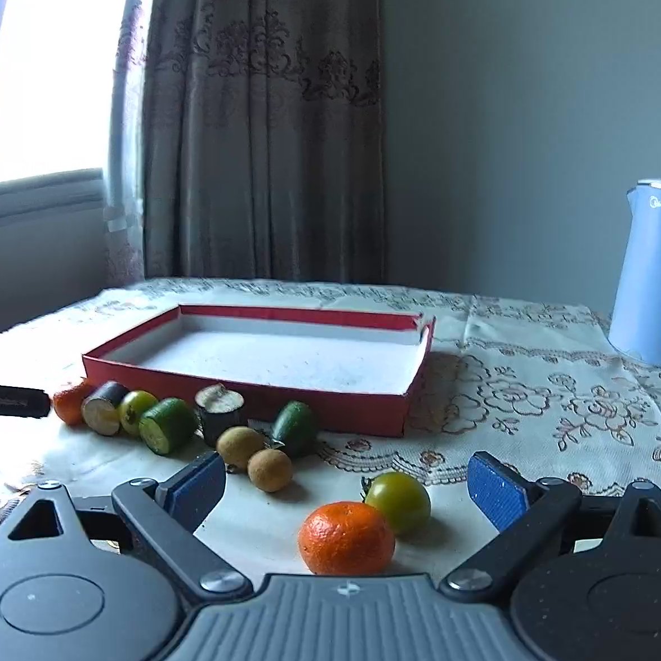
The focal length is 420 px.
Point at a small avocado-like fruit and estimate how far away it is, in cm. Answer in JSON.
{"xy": [294, 428], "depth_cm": 28.0}
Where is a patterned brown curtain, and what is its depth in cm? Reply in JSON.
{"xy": [267, 128], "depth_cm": 100.7}
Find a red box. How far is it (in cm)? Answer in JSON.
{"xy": [351, 412], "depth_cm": 30.3}
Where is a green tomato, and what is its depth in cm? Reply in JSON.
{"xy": [399, 501], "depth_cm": 20.7}
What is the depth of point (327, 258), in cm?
138.0
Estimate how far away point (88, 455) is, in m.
0.267
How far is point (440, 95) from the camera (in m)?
1.174
